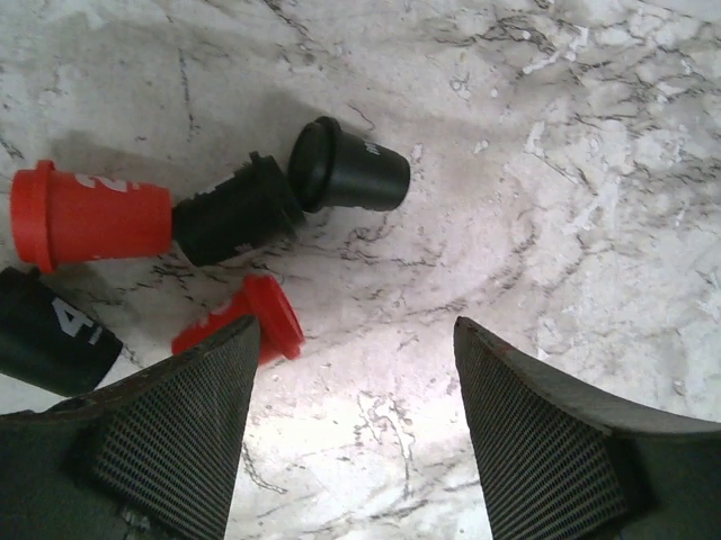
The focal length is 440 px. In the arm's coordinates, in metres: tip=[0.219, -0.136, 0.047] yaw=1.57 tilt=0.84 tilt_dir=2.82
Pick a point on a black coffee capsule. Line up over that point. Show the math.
Black coffee capsule: at (336, 169)
Where the gripper would land: (311, 303)
Error right in the image: about 0.001 m
Error up in the image: about 0.053 m
Image right, in the arm's axes = (cos(yaw), sin(yaw)) = (cos(1.57), sin(1.57)) = (0.001, 1.000)
Image up, in the arm's axes = (-sin(yaw), cos(yaw)) = (-1.000, 0.001)
Move = error right * image right + error up * image up = 0.001 * (0.001, 1.000) + 0.053 * (-1.000, 0.001) = (-0.053, 0.001) m
Target = tip + move = (0.219, -0.136) + (-0.053, 0.001) = (0.166, -0.135) m
Distance to move = sqrt((-0.053)^2 + 0.001^2) = 0.053 m
Already lined up (within 0.02 m)? 0.053 >= 0.02, so no
